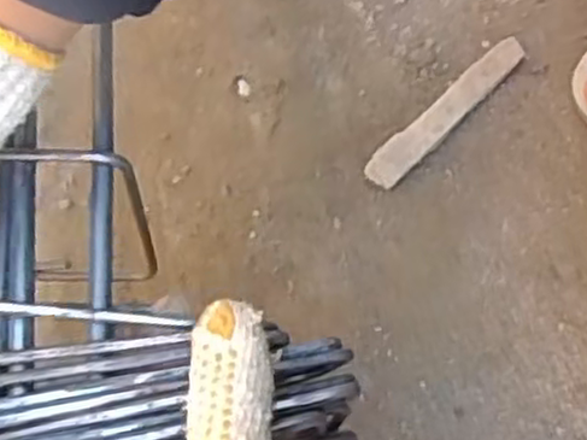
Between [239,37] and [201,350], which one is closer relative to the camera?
[201,350]

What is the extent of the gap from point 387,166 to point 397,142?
0.02 m

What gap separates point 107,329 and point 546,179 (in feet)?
1.04

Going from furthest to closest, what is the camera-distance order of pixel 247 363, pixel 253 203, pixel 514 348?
1. pixel 253 203
2. pixel 514 348
3. pixel 247 363

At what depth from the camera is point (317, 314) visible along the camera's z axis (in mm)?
518

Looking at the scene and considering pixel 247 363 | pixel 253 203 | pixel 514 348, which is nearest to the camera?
pixel 247 363

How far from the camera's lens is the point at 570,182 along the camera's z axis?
52.0cm

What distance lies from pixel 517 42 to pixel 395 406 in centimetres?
25.7

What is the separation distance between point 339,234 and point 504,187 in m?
0.11

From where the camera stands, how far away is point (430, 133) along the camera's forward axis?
1.742 feet

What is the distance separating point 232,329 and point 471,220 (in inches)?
10.80

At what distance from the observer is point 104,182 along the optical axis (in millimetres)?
336

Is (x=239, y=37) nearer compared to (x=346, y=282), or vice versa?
(x=346, y=282)

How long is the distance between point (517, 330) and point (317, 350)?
220mm

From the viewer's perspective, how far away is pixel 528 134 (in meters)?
0.54

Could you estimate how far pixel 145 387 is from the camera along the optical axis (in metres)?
0.31

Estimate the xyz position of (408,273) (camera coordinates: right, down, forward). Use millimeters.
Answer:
(72, 33, 520)

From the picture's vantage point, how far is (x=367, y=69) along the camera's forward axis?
570 millimetres

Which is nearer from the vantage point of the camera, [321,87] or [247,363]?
[247,363]

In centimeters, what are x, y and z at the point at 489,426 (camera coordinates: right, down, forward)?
(11.5, 11.9, 48.3)

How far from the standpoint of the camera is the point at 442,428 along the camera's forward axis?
19.21 inches

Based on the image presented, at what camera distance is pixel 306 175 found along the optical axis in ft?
1.80

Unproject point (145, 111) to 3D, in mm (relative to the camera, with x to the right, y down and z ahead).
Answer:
(-99, -75, 582)
